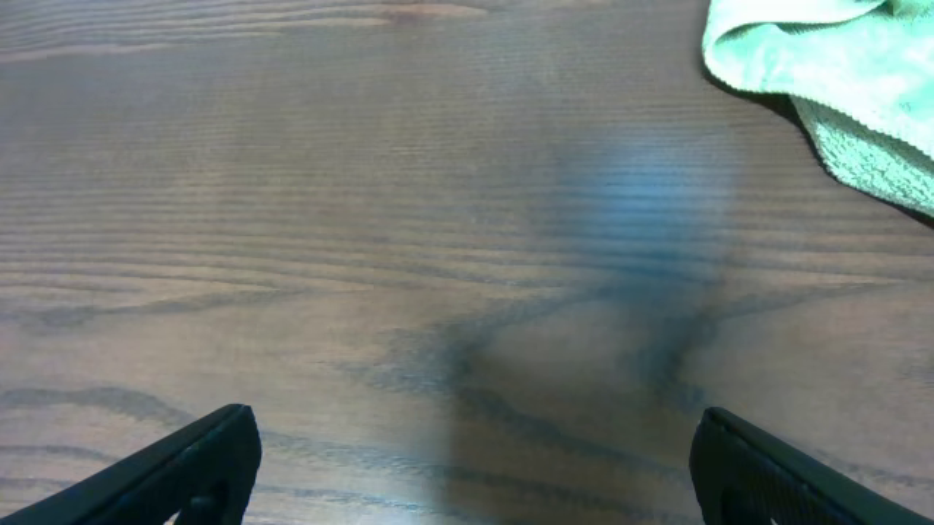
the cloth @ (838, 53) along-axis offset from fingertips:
0.186 m
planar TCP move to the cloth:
0.184 m right; 0.063 m up
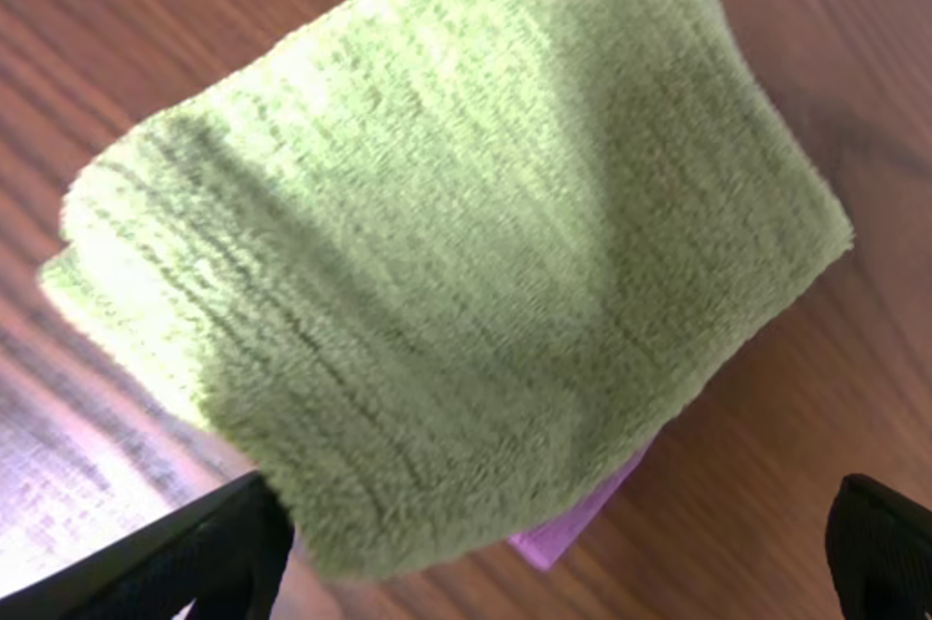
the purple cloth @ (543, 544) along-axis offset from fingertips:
0.054 m
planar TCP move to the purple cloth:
0.002 m left; 0.072 m down
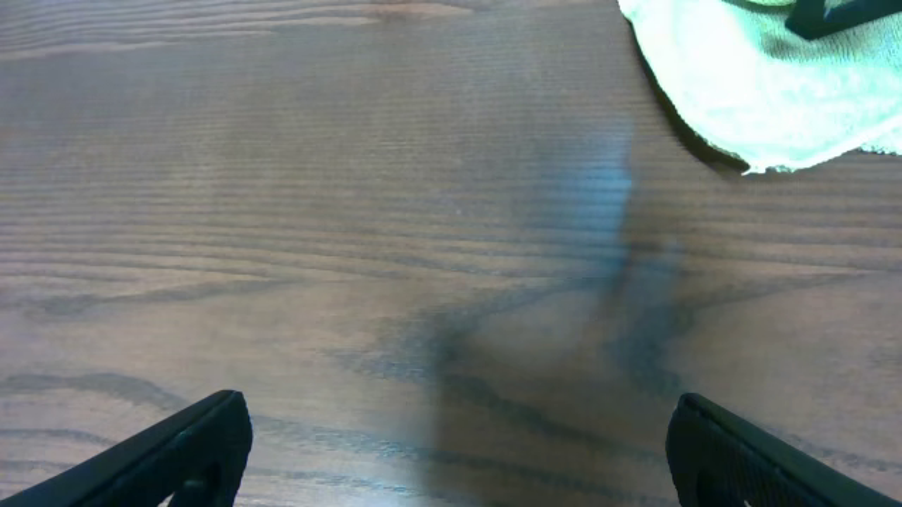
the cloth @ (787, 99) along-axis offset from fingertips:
0.166 m
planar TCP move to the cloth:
0.166 m right; 0.042 m up
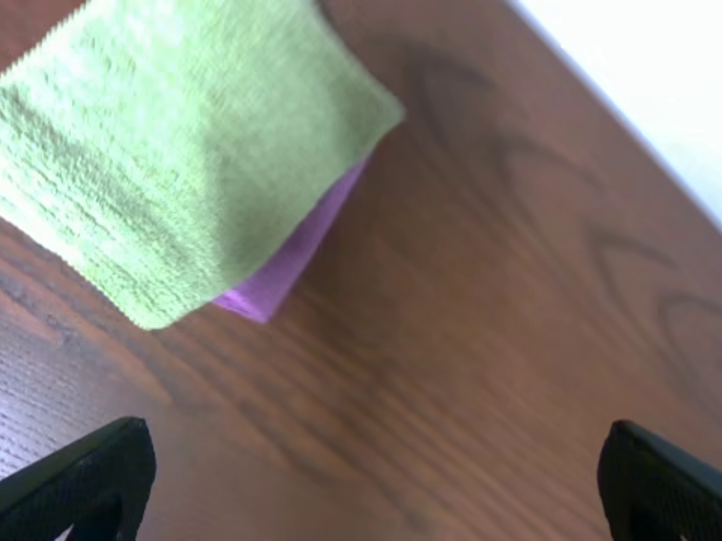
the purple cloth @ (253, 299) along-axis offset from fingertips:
0.145 m
